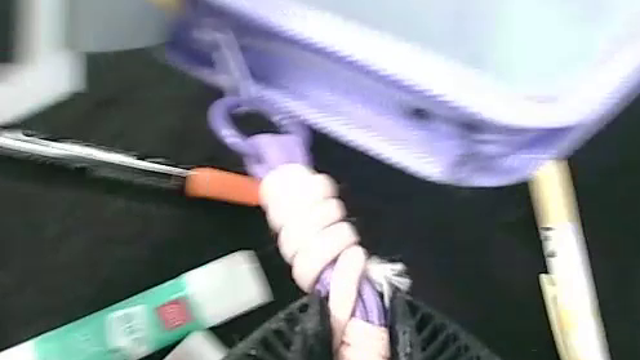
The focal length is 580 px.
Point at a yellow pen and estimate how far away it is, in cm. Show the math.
Location: (567, 288)
Edges: (545, 302), (595, 291)
Span in pixels = sqrt((595 - 545)^2 + (302 - 291)^2) = 51 px
Real span: about 1.9 cm
Depth = focal length * real span / span in pixels = 580 * 1.9 / 51 = 21.6 cm
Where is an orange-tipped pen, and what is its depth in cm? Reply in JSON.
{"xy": [129, 168], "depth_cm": 21.7}
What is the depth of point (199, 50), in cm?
16.5
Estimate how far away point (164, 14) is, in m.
0.15
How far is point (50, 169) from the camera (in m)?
0.21
